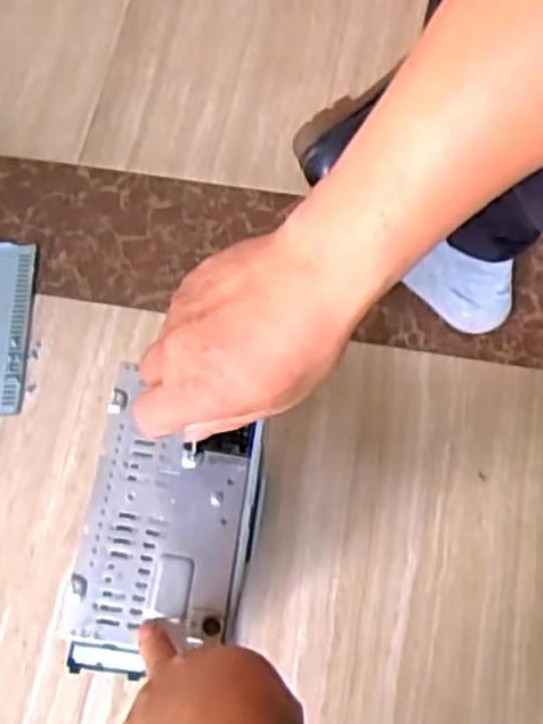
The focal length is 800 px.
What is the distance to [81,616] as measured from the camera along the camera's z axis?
18.63 inches

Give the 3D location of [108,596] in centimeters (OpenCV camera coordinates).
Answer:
(-9.8, 14.2, 47.8)

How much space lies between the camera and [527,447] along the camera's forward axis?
71.3cm

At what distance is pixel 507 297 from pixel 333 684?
1.184ft

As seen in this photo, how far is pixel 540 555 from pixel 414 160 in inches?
18.26

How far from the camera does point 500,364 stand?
74.4 centimetres

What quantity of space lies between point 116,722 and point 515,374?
460 mm

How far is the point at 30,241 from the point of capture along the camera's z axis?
81.4cm

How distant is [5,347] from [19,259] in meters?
0.095

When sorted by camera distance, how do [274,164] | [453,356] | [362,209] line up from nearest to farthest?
[362,209] < [453,356] < [274,164]

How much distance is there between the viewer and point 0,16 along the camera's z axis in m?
0.936

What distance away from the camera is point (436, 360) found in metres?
0.744

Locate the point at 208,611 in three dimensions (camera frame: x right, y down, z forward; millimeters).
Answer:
(-39, 152, 482)

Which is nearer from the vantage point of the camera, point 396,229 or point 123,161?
point 396,229

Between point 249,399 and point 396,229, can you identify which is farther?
point 249,399

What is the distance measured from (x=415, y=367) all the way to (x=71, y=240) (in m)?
0.363

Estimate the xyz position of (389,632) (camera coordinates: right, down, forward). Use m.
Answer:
(0.098, 0.224, 0.652)

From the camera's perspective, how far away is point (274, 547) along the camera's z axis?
2.228 ft

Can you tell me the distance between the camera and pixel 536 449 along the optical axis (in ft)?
2.336

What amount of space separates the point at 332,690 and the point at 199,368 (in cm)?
37.9

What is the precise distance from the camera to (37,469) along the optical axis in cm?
72.7

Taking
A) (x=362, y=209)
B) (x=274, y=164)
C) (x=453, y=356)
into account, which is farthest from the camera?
(x=274, y=164)

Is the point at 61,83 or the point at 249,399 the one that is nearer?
the point at 249,399
